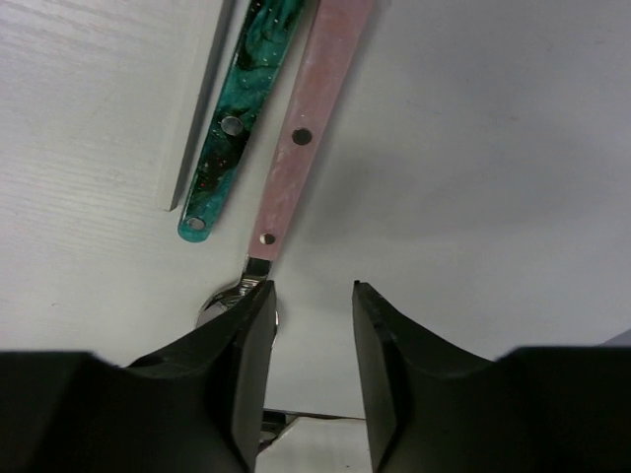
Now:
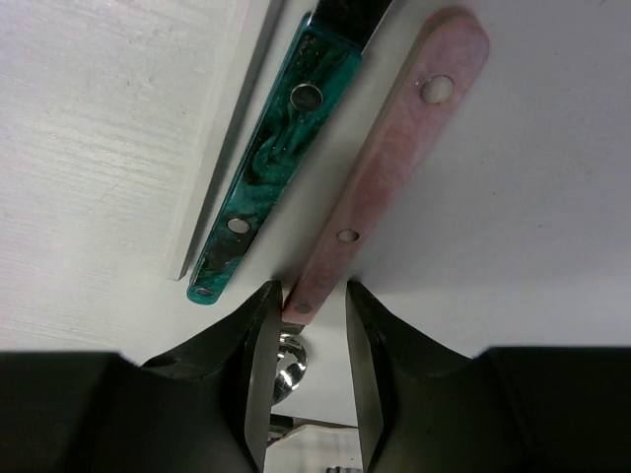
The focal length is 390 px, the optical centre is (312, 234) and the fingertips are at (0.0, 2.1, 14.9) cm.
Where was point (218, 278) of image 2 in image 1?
[210, 202]
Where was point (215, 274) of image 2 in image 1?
[207, 196]
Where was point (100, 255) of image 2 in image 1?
[89, 189]
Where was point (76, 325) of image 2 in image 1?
[58, 298]
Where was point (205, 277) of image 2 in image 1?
[197, 201]
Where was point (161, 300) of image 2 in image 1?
[151, 242]
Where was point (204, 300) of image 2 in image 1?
[196, 235]
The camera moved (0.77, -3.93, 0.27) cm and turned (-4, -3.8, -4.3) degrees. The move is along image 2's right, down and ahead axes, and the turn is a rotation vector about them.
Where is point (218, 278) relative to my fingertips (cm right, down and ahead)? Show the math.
Same point in image 1: (210, 202)
Lens distortion: small
Without the rotation = (210, 202) rotated by (4, 3.8, 4.3) degrees = (240, 169)
Shift in y = 169 - 278 = -109 px
Pixels from centre = 169 - 234 = -65 px
Depth = (focal length * move down - pixels from centre * move ahead) / shift = (390 * (-3.93) - (-65) * 0.27) / (-109) = (-1532.7 - (-17.55)) / (-109) = -1515.15 / (-109) = 13.9 cm
Right of the camera = (x - centre x) * depth / focal length = (218 - 312) * 13.9 / 390 = -3.4 cm
Down from the camera = (y - centre y) * depth / focal length = (278 - 234) * 13.9 / 390 = 1.6 cm
From the fingertips = (right, down, depth) - fingertips = (-3.4, 1.6, 13.9) - (0.0, 2.1, 14.9) = (-3.4, -0.5, -1.0) cm
Would closing now pinch that exact spot? maybe
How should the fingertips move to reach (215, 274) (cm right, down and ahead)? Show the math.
Same point in image 1: (207, 196)
Lens distortion: small
Without the rotation = (207, 196) rotated by (4, 3.8, 4.3) degrees = (238, 162)
Shift in y = 162 - 274 = -112 px
Pixels from centre = 162 - 234 = -72 px
Depth = (focal length * move down - pixels from centre * move ahead) / shift = (390 * (-3.93) - (-72) * 0.27) / (-112) = (-1532.7 - (-19.44)) / (-112) = -1513.26 / (-112) = 13.5 cm
Right of the camera = (x - centre x) * depth / focal length = (215 - 312) * 13.5 / 390 = -3.4 cm
Down from the camera = (y - centre y) * depth / focal length = (274 - 234) * 13.5 / 390 = 1.4 cm
From the fingertips = (right, down, depth) - fingertips = (-3.4, 1.4, 13.5) - (0.0, 2.1, 14.9) = (-3.4, -0.7, -1.4) cm
Would closing now pinch that exact spot? maybe
